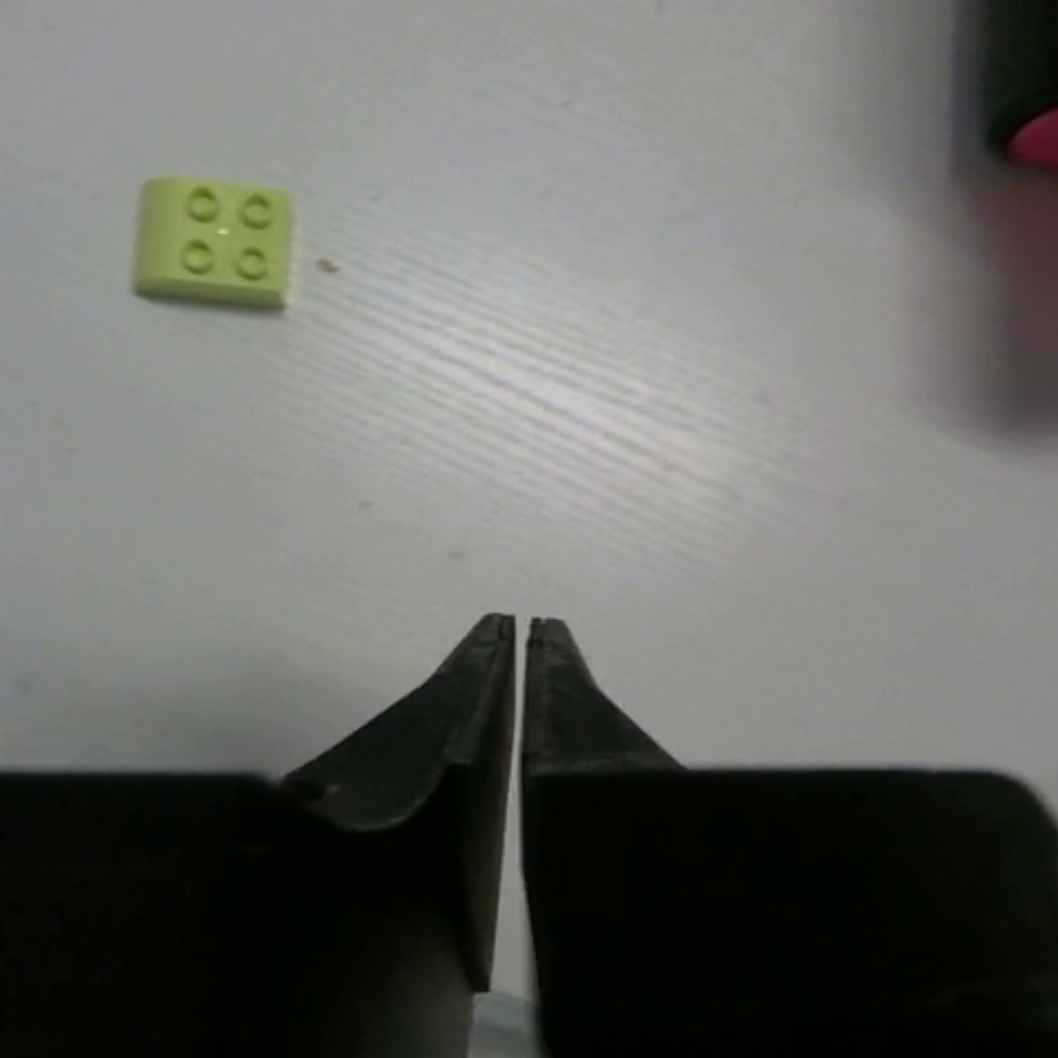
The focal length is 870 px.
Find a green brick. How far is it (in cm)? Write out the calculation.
Pixel: (212, 241)
Edge pixels: (140, 234), (286, 249)
Size in the image = sqrt((286 - 140)^2 + (249 - 234)^2) = 147 px
Physical size ≈ 4.5 cm
Distance from the camera = focal length * physical size / size in the image = 870 * 4.5 / 147 = 26.6 cm
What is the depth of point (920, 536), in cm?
32.2
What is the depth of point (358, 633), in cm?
28.6
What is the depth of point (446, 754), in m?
0.085
